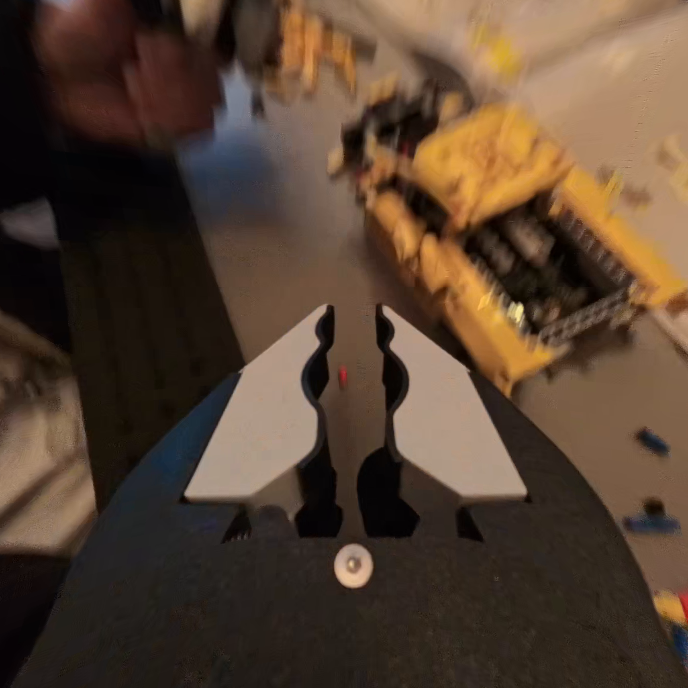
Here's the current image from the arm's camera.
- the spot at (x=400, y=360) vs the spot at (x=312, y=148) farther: The spot at (x=312, y=148)
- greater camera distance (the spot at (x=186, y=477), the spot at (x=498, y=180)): The spot at (x=498, y=180)
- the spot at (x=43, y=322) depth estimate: 23.1 centimetres
